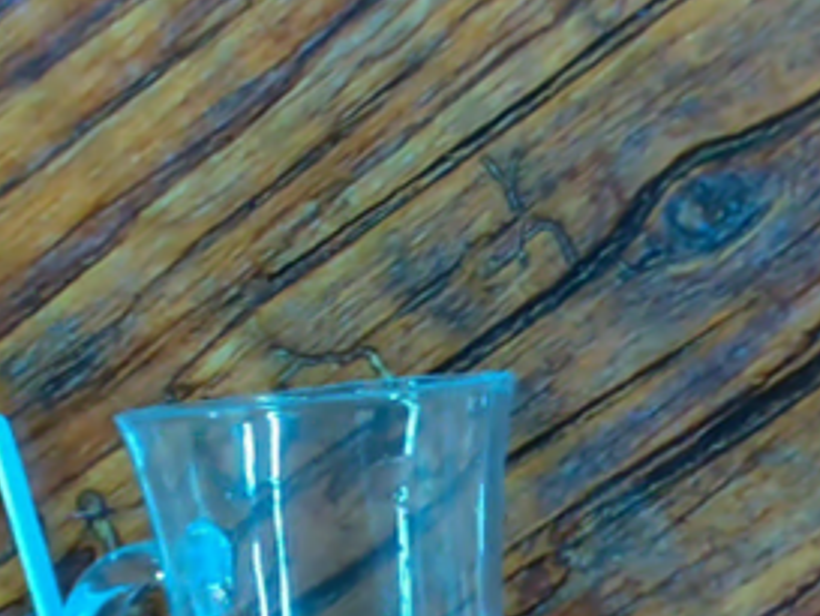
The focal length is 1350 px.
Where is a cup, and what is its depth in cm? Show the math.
Pixel: (319, 557)
Endpoints: (79, 581), (500, 581)
Apparent size = 500 - 79 = 421 px
Real size: about 10.8 cm
Depth = focal length * real size / apparent size = 1350 * 10.8 / 421 = 34.6 cm
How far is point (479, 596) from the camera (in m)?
0.349
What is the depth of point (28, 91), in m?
0.373
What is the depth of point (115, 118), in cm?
36.9
